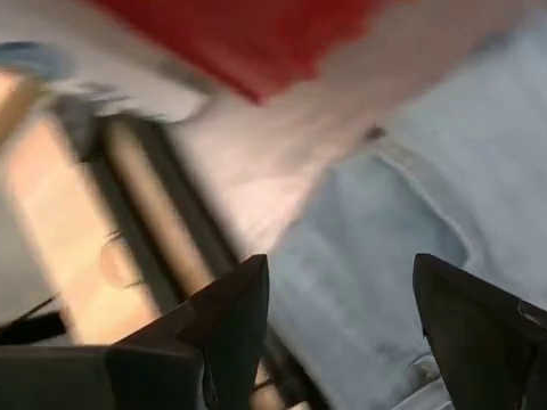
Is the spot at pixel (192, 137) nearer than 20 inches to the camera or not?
Yep
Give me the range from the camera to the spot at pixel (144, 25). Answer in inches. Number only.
7.6
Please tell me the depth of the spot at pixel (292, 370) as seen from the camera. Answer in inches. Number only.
9.6
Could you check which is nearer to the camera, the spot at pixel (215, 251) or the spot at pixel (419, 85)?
spot at pixel (419, 85)
